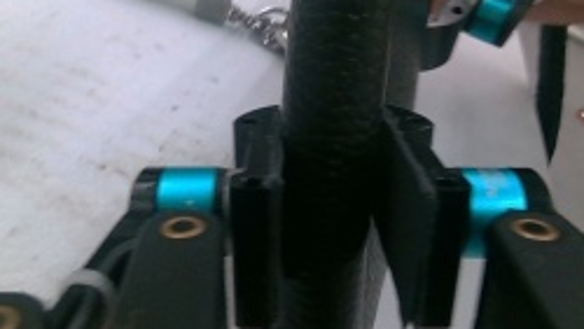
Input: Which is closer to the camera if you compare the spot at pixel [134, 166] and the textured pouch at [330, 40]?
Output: the textured pouch at [330, 40]
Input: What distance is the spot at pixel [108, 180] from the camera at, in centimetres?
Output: around 18.4 cm
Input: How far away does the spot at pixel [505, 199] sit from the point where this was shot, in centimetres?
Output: around 8.6 cm
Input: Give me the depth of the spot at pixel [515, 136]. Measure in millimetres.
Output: around 314 mm
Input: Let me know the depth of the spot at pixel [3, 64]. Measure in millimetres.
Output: around 205 mm
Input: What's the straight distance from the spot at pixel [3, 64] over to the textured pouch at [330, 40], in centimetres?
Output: around 17.1 cm
